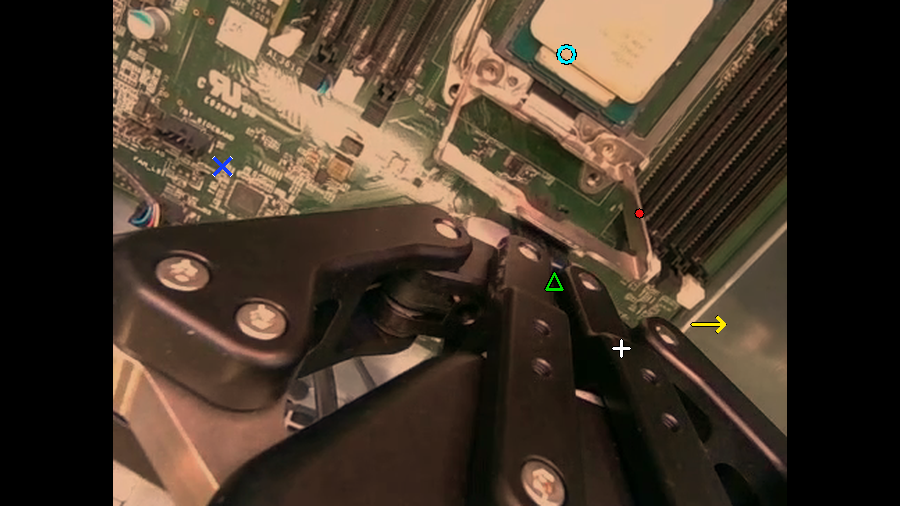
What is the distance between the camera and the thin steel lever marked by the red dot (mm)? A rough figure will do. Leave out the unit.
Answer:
188
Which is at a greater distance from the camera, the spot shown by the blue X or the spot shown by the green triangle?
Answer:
spot shown by the blue X
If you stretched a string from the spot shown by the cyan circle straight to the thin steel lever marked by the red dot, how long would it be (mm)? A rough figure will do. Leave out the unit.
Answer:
60
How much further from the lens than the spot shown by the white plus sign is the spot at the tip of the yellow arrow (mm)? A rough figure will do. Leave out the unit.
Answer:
95
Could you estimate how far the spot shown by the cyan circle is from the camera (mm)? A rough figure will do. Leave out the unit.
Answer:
165
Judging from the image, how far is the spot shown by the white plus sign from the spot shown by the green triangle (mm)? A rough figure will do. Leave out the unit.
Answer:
34
